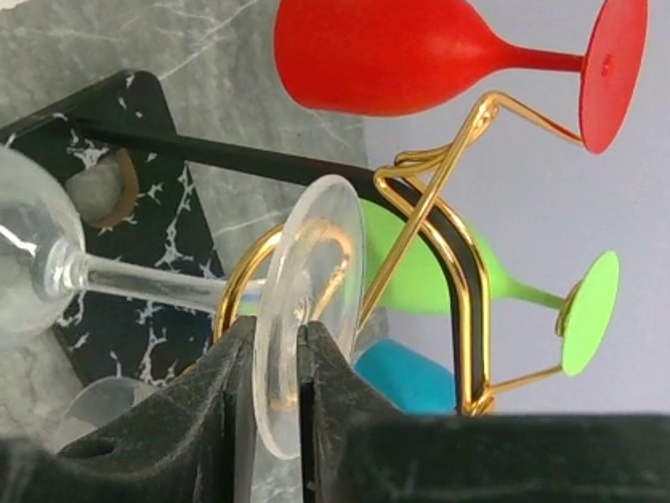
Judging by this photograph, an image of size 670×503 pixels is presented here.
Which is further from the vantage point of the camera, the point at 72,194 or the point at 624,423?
the point at 72,194

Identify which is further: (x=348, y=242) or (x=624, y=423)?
(x=348, y=242)

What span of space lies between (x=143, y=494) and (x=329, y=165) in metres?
0.250

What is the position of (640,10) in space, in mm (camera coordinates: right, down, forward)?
(134, -106, 281)

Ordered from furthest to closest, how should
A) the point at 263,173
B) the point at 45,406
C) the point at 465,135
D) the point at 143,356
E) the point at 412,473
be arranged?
the point at 143,356
the point at 45,406
the point at 263,173
the point at 465,135
the point at 412,473

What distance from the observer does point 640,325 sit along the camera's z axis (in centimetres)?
59.2

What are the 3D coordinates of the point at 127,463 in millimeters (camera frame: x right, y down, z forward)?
(-13, 13, 39)

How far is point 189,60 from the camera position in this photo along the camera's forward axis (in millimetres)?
467

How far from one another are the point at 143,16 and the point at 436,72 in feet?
0.744

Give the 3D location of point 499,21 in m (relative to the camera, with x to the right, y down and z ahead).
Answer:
(0.136, -0.191, 0.528)

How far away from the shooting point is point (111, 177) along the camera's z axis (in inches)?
16.62

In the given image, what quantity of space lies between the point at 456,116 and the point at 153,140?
335 mm

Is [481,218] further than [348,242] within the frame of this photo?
Yes

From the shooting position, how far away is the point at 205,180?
0.507 meters

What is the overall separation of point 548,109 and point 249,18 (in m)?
0.261

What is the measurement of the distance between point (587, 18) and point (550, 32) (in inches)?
1.18

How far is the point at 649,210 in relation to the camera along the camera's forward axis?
534 millimetres

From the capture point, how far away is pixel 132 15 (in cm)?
42.1

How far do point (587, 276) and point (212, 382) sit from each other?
0.964 ft

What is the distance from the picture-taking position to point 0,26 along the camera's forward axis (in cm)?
35.3

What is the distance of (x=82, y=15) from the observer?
0.392 m

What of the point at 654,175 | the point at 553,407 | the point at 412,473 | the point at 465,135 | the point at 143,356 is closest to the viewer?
the point at 412,473

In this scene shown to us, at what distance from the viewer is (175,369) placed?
19.64 inches
